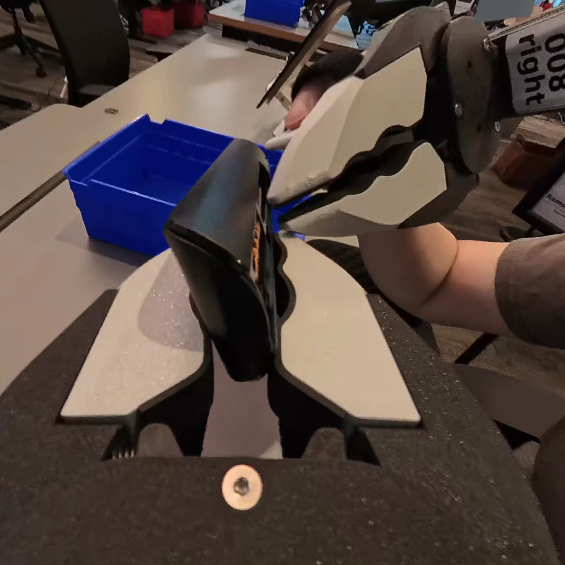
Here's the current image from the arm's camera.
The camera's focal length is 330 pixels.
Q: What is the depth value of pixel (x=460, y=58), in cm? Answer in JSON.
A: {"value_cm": 15.0}
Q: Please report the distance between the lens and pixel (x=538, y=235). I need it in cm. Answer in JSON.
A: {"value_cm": 216.0}
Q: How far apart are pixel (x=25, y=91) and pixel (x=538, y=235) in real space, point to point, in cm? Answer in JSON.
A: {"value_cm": 348.9}
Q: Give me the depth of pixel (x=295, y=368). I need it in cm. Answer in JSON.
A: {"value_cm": 7.5}
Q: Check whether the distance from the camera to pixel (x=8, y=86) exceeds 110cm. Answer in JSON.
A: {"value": true}
